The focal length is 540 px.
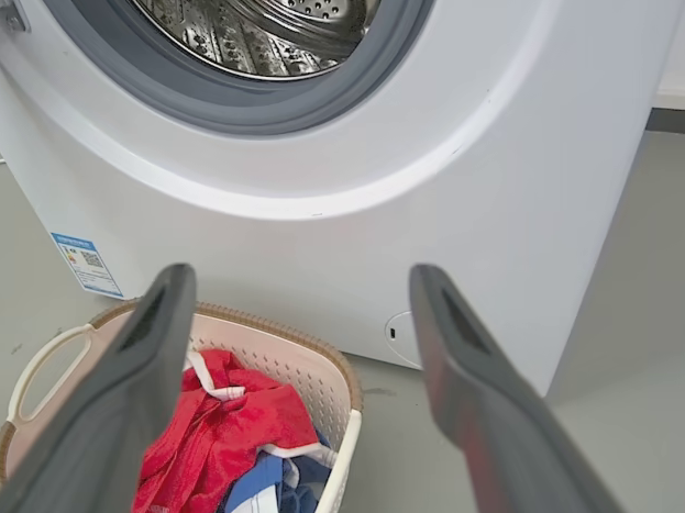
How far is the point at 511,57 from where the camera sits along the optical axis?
0.358 metres

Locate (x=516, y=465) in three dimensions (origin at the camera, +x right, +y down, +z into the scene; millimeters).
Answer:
(23, 28, 75)

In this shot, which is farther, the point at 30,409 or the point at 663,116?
the point at 663,116

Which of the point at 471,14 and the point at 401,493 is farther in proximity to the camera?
the point at 401,493

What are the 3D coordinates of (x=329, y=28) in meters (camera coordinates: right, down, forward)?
(-0.021, -0.327, 0.775)

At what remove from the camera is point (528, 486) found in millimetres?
72

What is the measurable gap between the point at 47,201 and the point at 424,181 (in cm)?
44.7

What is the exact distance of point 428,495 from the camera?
0.556 meters

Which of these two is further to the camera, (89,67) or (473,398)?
(89,67)

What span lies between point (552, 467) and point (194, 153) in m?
0.481

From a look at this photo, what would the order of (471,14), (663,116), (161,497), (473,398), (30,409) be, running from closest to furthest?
(473,398)
(471,14)
(161,497)
(30,409)
(663,116)

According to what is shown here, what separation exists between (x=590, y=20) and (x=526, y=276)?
0.706ft

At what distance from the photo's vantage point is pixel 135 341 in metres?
0.087

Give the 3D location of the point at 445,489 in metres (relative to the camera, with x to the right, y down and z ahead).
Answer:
(0.102, 0.235, 0.561)

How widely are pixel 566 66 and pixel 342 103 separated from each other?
0.520 ft

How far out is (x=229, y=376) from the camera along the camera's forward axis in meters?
0.547

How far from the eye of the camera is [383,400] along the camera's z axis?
2.079ft

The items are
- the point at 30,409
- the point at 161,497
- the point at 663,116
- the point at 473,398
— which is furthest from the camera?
the point at 663,116

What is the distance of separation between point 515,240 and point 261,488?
284 millimetres

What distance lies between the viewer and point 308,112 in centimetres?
43.6

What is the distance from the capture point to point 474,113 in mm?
394

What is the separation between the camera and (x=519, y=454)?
0.249 ft

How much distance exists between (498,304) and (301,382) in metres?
0.205
